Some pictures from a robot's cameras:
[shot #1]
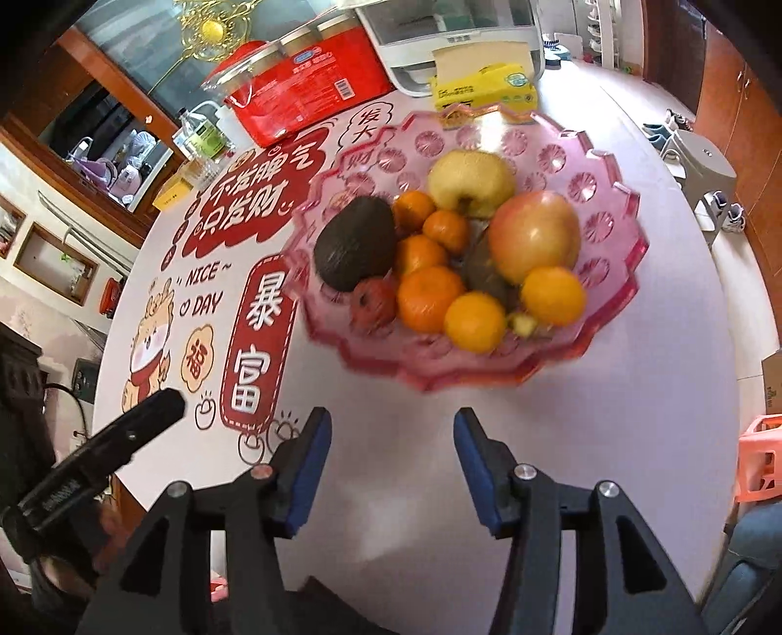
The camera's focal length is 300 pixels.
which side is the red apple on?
Right
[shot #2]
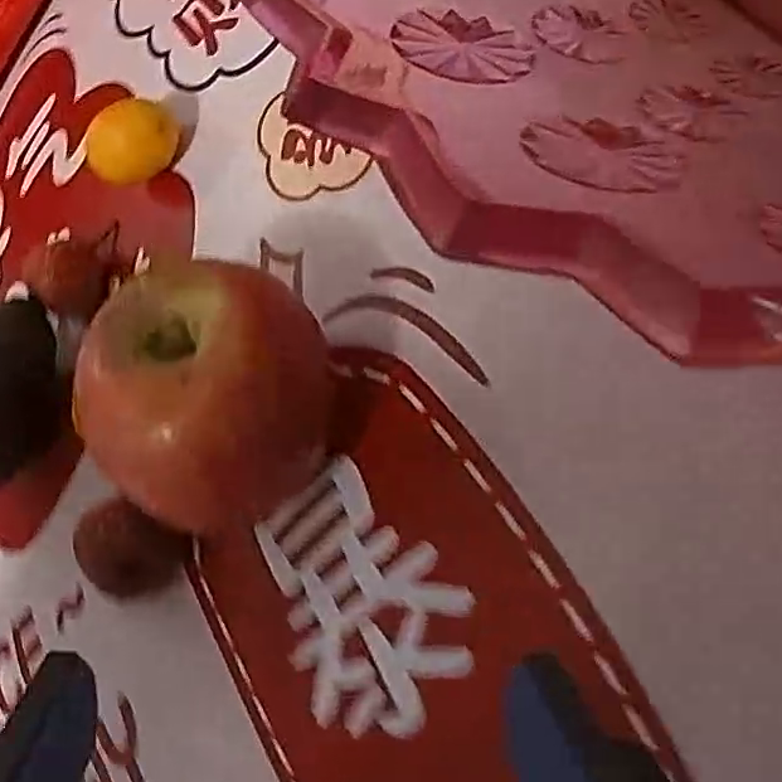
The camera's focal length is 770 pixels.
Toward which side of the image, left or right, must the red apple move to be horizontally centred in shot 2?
Right
